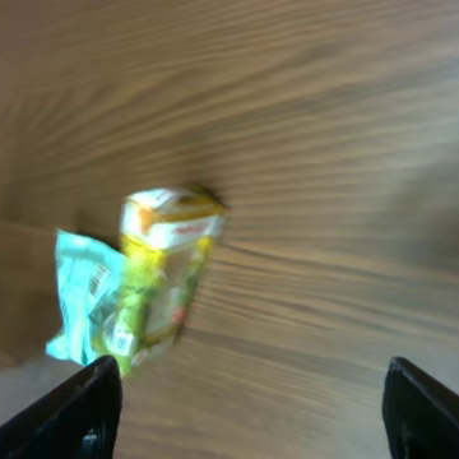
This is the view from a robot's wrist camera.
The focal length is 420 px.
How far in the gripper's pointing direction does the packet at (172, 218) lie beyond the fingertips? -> Approximately 161 millimeters
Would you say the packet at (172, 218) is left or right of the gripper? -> Left
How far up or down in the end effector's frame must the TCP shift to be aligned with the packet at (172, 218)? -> 29 millimeters down
